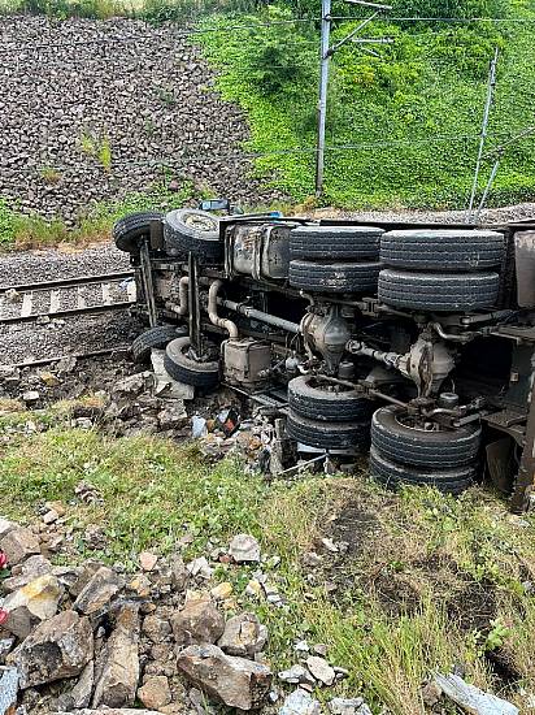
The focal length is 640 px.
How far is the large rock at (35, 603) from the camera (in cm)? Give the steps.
Endpoints: (2, 627), (60, 582)
Physical span ~ 32.0 cm
Span in the image = sqrt((60 - 2)**2 + (627 - 582)**2) = 73 px
Distance from the camera = focal length * physical span / span in the image = 640 * 32.0 / 73 = 280.5 cm
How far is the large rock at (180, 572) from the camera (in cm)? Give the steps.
Endpoints: (180, 557), (179, 592)
Physical span ~ 17.5 cm
Span in the image = sqrt((180 - 179)**2 + (592 - 557)**2) = 35 px
Distance from the camera = focal length * physical span / span in the image = 640 * 17.5 / 35 = 320.0 cm
